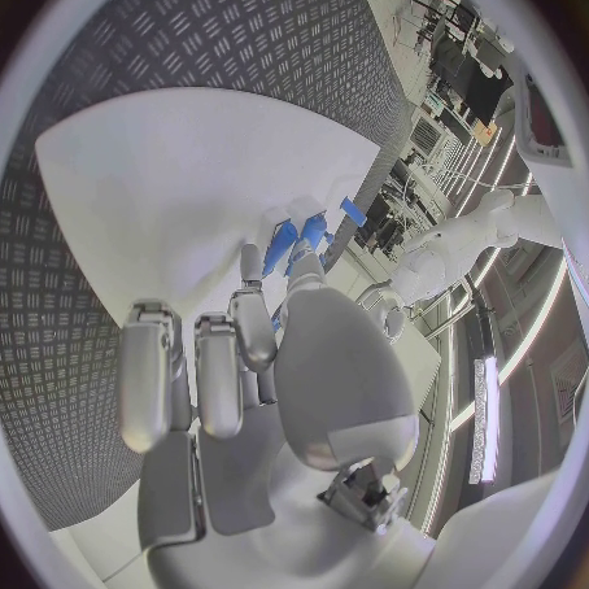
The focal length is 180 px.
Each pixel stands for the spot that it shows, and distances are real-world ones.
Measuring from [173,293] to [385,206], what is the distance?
1891 millimetres

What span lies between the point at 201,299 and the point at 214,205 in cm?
6.4

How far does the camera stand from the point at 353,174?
0.754 ft

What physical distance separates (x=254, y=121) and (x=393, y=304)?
1.217ft

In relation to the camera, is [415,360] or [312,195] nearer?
[312,195]

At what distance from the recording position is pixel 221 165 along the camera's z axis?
0.074 meters

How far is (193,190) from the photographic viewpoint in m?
0.069

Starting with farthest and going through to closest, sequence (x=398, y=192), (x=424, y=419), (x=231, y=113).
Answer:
1. (x=424, y=419)
2. (x=398, y=192)
3. (x=231, y=113)

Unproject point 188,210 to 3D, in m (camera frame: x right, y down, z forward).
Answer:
(-0.052, -0.034, 0.074)

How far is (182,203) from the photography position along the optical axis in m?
0.068

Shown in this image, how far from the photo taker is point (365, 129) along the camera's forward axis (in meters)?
0.173

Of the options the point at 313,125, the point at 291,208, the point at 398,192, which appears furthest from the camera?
the point at 398,192

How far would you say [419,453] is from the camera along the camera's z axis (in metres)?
1.351

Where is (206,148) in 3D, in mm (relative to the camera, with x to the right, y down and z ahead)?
(-39, -53, 62)

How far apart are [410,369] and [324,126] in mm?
1406

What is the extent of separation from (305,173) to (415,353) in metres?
1.403

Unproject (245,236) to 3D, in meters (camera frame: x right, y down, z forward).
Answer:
(-0.036, -0.035, 0.126)

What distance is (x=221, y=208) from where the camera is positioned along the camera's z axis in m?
0.090

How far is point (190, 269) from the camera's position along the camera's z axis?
0.097 metres

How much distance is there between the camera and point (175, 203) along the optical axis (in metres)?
0.065

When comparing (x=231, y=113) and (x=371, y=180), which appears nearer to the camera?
(x=231, y=113)

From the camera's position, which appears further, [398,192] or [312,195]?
[398,192]

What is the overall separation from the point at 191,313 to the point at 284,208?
0.103 meters
